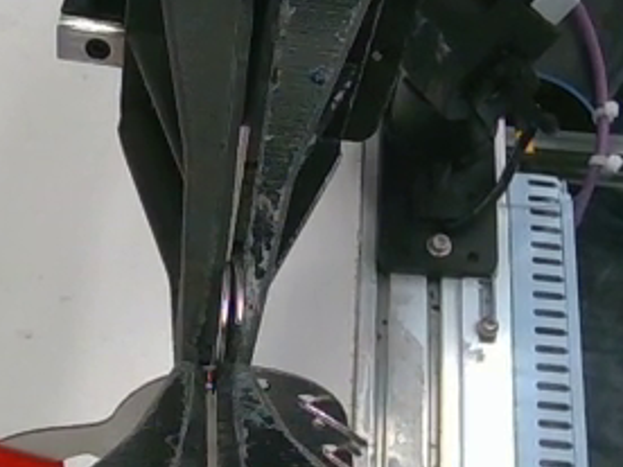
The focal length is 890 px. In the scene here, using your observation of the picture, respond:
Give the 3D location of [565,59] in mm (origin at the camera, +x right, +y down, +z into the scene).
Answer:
(164, -113, 601)

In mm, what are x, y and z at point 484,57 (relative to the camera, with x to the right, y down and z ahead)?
(81, -83, 434)

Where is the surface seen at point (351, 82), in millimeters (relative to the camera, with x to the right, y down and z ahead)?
(8, -33, 197)

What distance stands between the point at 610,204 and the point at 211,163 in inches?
17.80

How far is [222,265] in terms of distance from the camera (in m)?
0.153

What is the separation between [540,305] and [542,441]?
3.12 inches

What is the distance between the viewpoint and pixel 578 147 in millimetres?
577

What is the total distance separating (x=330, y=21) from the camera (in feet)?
0.504

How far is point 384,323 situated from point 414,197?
79 millimetres

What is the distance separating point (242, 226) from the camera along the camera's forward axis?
6.03 inches

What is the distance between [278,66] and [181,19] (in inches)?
0.72

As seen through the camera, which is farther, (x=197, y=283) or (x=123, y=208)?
(x=123, y=208)

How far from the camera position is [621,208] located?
0.557m

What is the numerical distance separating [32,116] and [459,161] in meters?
0.266

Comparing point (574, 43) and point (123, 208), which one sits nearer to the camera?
point (123, 208)

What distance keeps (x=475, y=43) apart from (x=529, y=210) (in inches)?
5.94

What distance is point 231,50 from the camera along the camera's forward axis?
0.493ft

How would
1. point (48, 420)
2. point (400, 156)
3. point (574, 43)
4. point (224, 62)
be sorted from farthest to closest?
1. point (574, 43)
2. point (400, 156)
3. point (48, 420)
4. point (224, 62)

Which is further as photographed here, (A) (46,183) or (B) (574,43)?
(B) (574,43)

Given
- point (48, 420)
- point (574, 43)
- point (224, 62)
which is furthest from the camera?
point (574, 43)

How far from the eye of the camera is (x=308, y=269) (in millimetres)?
523

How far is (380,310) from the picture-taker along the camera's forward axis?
1.694 ft

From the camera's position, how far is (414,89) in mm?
495
